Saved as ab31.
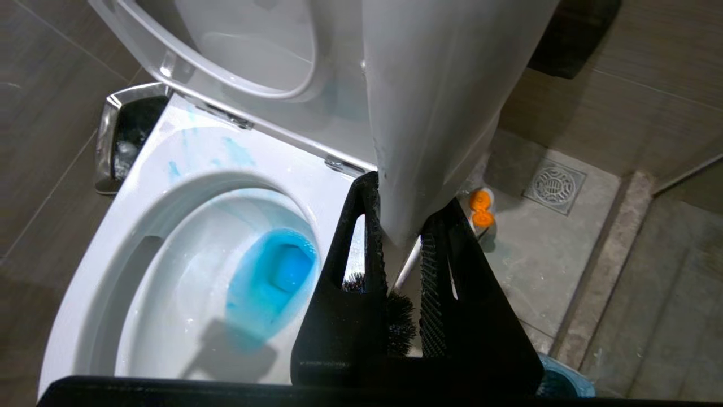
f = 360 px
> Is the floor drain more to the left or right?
Right.
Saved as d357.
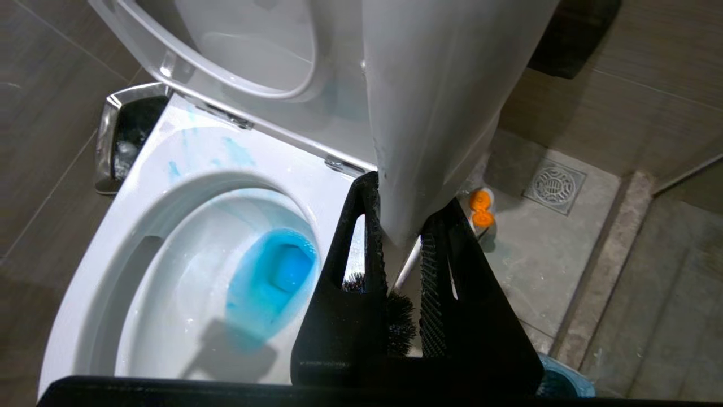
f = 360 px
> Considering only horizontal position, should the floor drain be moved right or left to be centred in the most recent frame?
Left.
